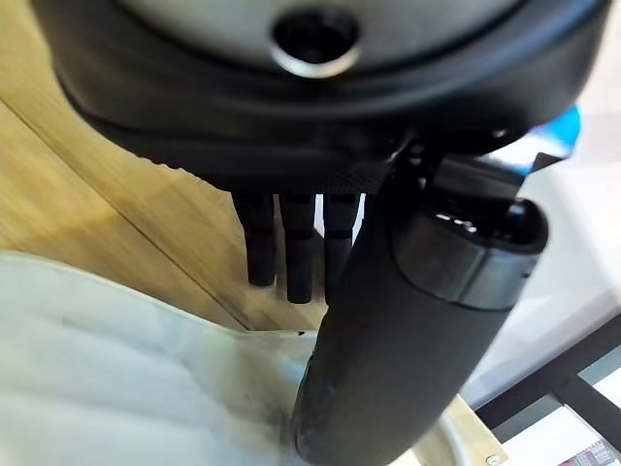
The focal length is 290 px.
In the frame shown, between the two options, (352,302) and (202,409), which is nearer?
(352,302)

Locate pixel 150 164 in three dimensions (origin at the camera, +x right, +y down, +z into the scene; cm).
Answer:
(-8.4, -3.9, 14.4)

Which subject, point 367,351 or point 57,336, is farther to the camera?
point 57,336

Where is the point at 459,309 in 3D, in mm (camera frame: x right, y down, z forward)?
(28, 13, 60)

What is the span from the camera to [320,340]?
89 mm

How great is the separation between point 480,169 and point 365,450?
0.09m

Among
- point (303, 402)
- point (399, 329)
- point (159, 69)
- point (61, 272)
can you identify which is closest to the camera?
point (159, 69)

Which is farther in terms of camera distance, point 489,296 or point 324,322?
point 324,322

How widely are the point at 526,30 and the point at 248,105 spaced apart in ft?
0.13

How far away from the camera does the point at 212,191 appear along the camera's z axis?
0.502 feet

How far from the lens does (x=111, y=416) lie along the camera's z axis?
5.46 inches

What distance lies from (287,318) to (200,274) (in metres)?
0.06

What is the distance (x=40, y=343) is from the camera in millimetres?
132

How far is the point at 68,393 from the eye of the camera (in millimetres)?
134

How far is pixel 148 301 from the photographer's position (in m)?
0.15

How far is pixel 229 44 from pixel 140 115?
0.02 meters

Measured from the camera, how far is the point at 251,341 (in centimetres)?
17.0

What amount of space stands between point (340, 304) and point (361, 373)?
0.02m

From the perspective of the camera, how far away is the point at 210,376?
6.35 inches

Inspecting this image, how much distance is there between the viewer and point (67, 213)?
0.450ft

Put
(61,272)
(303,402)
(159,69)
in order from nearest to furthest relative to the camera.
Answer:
(159,69)
(303,402)
(61,272)

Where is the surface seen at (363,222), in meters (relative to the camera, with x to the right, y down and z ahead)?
(0.010, -0.005, 0.072)

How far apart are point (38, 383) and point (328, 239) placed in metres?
0.15
